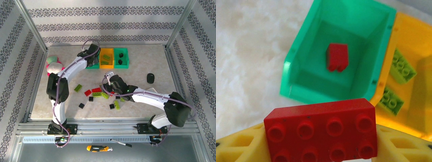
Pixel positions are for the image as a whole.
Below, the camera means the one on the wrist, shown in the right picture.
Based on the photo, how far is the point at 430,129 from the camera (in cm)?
19.8

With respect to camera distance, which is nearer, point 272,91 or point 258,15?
point 272,91

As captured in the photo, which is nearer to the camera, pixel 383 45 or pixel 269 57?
pixel 383 45

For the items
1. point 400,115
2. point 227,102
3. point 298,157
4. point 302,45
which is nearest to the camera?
point 298,157

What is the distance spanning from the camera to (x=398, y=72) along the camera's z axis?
0.240m

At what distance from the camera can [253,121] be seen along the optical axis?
0.216 m

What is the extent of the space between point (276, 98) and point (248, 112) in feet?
0.164

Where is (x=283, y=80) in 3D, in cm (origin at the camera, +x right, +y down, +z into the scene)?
(-5.2, -0.3, 18.0)

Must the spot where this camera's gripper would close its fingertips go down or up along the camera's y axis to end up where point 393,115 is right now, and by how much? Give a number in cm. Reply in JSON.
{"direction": "down", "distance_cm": 2.1}

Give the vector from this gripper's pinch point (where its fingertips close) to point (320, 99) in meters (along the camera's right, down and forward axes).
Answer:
(-0.002, -0.009, 0.100)

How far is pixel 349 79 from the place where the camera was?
0.247m

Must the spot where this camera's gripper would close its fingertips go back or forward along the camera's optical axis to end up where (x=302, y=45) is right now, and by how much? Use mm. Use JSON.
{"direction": "forward", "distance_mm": 82}

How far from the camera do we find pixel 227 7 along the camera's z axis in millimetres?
245

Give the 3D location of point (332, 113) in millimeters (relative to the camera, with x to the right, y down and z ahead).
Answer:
(6, 17, 73)

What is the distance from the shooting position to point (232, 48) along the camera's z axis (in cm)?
23.2

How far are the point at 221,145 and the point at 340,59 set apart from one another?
0.187 meters

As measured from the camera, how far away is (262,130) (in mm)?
78

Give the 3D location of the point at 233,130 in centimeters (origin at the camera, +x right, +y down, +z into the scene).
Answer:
(-14.1, 7.6, 20.9)

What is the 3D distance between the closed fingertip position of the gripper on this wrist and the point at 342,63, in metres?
0.143

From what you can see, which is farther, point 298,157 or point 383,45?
point 383,45

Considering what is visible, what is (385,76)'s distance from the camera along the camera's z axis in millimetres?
174

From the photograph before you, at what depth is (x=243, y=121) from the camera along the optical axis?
0.214 meters

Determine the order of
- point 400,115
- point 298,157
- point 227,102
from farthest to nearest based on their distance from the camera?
point 400,115 > point 227,102 > point 298,157

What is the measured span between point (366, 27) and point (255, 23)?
8.12 inches

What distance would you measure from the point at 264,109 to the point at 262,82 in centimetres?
4.6

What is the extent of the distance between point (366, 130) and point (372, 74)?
0.377ft

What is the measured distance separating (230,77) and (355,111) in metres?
0.230
